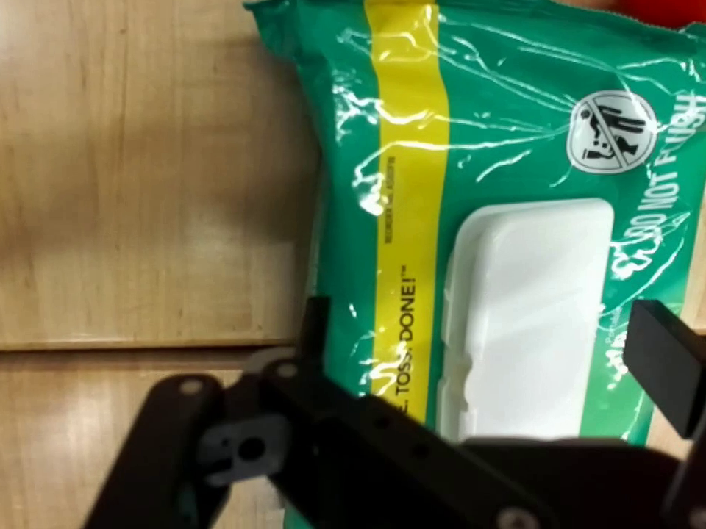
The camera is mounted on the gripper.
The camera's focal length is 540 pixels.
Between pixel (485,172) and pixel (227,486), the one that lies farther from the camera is pixel (485,172).
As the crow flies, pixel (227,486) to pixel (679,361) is 110 mm.
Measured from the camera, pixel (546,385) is 196 mm away.
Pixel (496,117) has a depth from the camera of 164 mm.
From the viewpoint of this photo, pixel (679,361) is 129 mm away.
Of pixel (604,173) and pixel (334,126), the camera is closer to pixel (334,126).
